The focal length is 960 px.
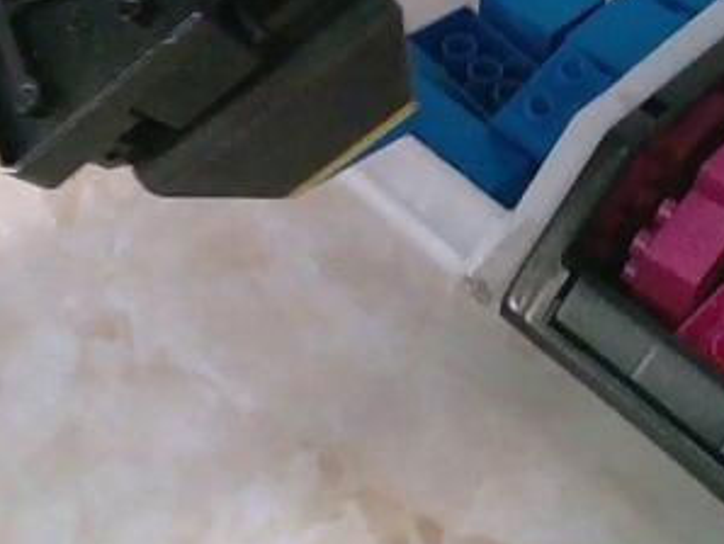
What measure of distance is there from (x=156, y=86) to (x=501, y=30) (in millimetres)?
256

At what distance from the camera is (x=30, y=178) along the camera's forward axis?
0.493 ft

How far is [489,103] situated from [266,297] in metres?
0.114

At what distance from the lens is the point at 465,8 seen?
0.380 meters

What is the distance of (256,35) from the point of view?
159mm

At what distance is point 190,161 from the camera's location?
178 mm

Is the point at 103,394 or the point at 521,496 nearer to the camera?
the point at 521,496

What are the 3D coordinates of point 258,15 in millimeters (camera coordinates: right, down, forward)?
(-18, -44, 161)

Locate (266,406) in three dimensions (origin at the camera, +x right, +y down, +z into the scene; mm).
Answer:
(-32, 44, 319)

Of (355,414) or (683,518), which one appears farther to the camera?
(355,414)

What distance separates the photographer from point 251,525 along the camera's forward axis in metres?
0.297

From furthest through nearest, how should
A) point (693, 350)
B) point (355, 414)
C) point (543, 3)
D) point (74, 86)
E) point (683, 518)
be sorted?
point (543, 3)
point (355, 414)
point (683, 518)
point (693, 350)
point (74, 86)

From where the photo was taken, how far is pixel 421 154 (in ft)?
1.038

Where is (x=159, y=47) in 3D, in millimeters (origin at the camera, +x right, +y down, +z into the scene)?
(-30, -34, 141)

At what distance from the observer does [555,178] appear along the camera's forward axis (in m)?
0.283

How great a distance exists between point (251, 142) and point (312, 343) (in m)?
0.159

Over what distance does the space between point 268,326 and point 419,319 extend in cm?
5.3

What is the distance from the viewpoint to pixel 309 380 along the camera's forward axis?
0.323 m

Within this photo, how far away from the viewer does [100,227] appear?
363 millimetres

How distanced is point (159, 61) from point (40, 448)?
0.207m

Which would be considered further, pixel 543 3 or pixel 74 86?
pixel 543 3

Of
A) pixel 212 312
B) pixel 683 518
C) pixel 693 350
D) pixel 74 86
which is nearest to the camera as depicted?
pixel 74 86

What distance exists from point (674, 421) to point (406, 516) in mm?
84
